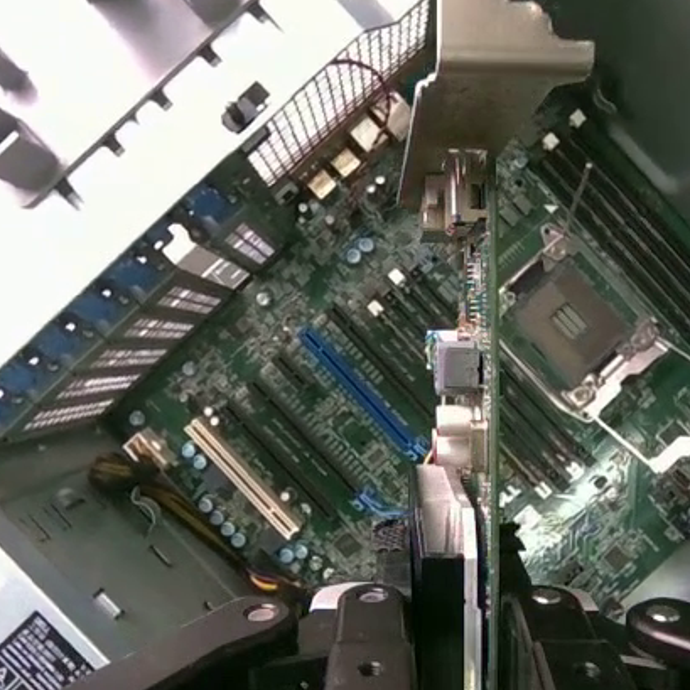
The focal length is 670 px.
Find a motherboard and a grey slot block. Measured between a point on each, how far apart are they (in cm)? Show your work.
Motherboard: at (292, 417), depth ≈ 37.6 cm
Grey slot block: at (10, 156), depth ≈ 36.4 cm
Gap across the image ≈ 21.2 cm
Depth gap = 37.6 - 36.4 = 1.2 cm
Distance = √(gap across the image² + depth gap²) = √(21.2² + 1.2²) = 21.2 cm
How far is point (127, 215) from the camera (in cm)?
23.4
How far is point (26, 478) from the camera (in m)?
0.282
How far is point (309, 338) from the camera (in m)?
0.377
